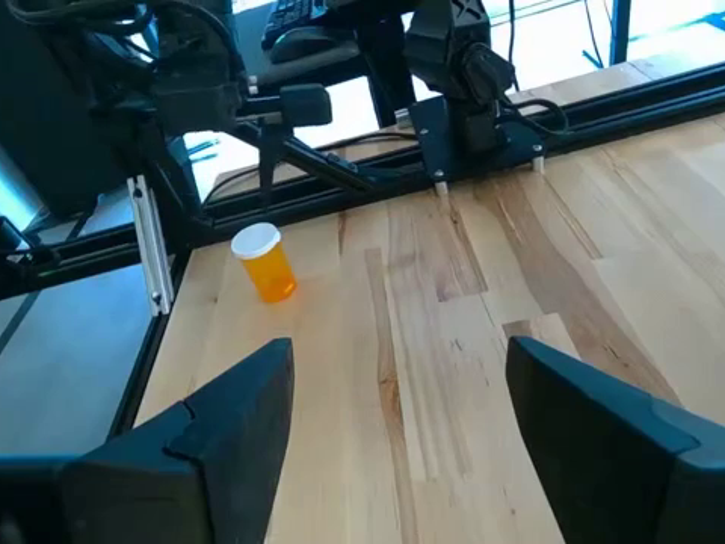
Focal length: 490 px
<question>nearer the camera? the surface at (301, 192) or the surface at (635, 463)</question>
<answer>the surface at (635, 463)</answer>
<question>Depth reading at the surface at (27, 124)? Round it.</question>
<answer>234 cm</answer>
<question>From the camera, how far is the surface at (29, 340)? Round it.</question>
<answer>188 cm</answer>
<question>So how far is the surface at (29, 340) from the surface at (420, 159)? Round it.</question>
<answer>193 cm</answer>
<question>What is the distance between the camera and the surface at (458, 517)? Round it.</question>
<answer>28 cm</answer>
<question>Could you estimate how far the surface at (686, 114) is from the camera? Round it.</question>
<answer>52 cm</answer>
